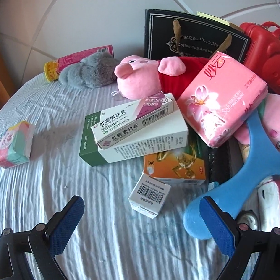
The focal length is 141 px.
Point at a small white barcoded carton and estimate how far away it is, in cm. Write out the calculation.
Position in the image: (149, 197)
Opposite edges: (133, 188), (164, 203)
Apparent size = sqrt((164 - 133)**2 + (203 - 188)**2) = 34 px
Real size ~ 3.0 cm
Depth = focal length * real size / apparent size = 141 * 3.0 / 34 = 12.4 cm
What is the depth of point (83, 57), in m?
0.294
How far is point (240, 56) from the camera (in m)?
0.251
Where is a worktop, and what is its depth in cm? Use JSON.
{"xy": [53, 182], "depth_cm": 18.4}
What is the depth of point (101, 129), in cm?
15.5
